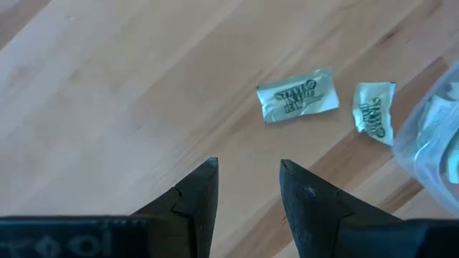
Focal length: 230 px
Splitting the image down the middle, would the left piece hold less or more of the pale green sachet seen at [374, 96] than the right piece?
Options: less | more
less
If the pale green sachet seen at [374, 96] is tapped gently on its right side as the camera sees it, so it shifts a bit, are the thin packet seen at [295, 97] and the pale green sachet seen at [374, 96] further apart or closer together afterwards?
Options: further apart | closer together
closer together
